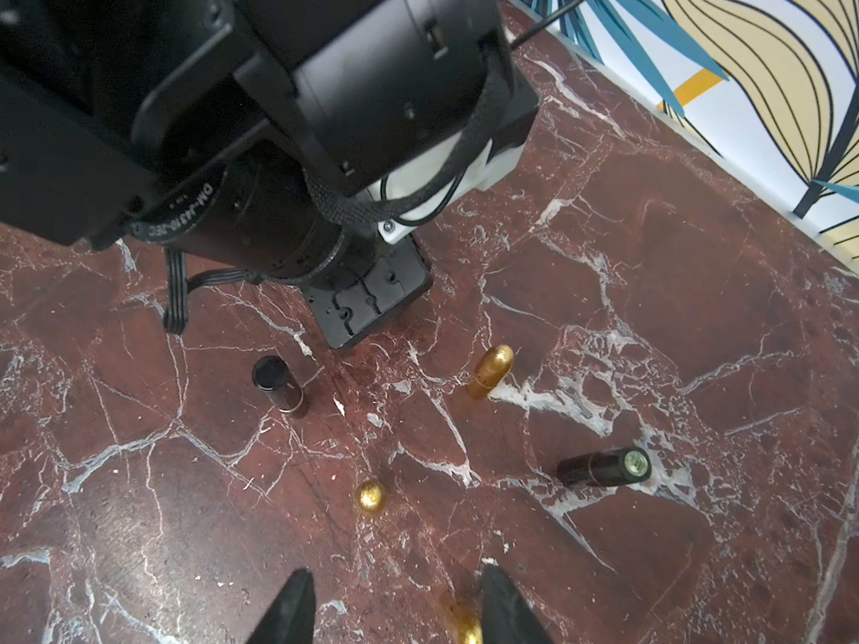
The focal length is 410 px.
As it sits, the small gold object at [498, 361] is 2.8in tall.
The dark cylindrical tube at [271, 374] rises 3.2in from the table.
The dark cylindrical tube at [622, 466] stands 3.1in high.
